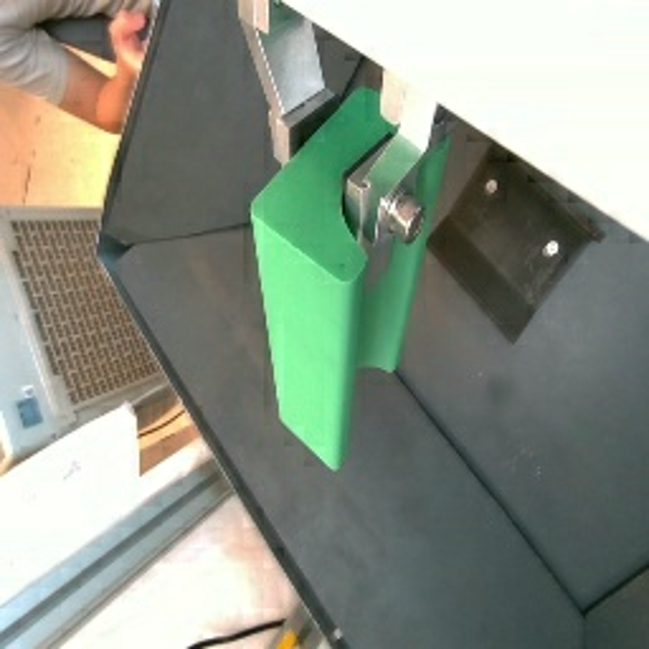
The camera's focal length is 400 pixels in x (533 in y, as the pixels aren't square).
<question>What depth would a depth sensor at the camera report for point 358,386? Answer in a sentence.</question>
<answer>The distance from the camera to point 358,386 comes out to 483 mm.</answer>
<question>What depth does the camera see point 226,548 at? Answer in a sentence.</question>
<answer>Along the camera's viewing axis, point 226,548 is 499 mm out.</answer>
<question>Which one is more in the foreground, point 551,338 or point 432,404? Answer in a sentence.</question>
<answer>The nearer to the camera, of point 551,338 and point 432,404, is point 551,338.</answer>
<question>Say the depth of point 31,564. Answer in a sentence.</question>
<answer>Point 31,564 appears at a camera distance of 358 mm.</answer>
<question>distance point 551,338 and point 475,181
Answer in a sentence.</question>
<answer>Point 551,338 and point 475,181 are 146 mm apart.</answer>
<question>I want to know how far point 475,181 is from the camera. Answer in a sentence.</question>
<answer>Along the camera's viewing axis, point 475,181 is 418 mm out.</answer>
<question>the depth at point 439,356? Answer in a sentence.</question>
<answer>The z-distance from the camera to point 439,356 is 468 mm.</answer>
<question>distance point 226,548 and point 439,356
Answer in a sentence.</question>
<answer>A straight line from point 226,548 to point 439,356 would be 321 mm long.</answer>
